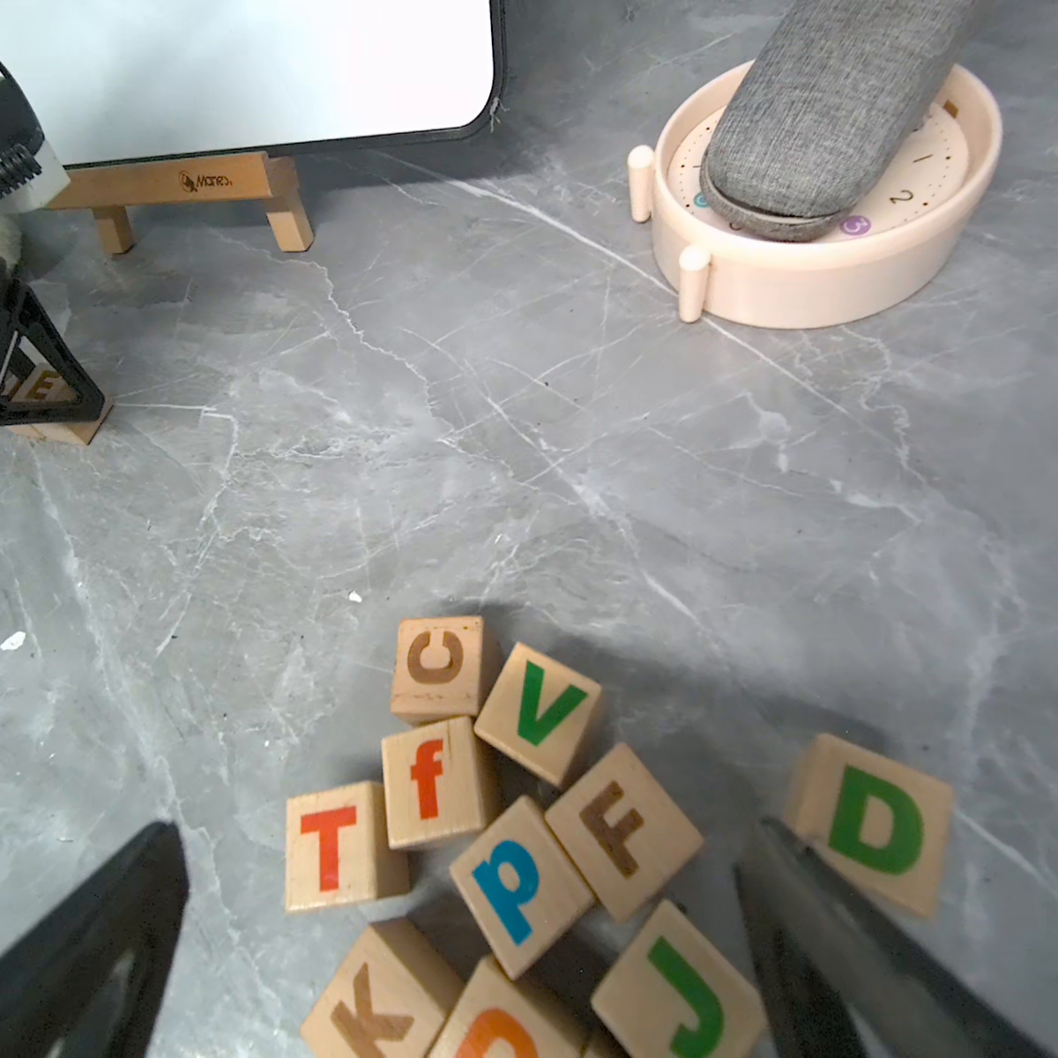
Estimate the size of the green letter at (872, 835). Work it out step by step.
Physical size ≈ 2.0 cm
Edges: (862, 864), (892, 783)
Size in the image = √((892 − 862)² + (864 − 783)²) = 86 px
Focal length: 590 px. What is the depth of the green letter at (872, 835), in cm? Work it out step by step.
Depth = focal length × physical size ÷ size in the image = 590 × 2.0 ÷ 86 = 13.7 cm
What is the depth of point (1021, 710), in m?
0.172
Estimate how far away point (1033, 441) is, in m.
0.204
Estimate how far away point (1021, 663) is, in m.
0.176
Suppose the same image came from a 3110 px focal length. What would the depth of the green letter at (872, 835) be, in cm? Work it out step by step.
Depth = focal length × physical size ÷ size in the image = 3110 × 2.0 ÷ 86 = 72.3 cm
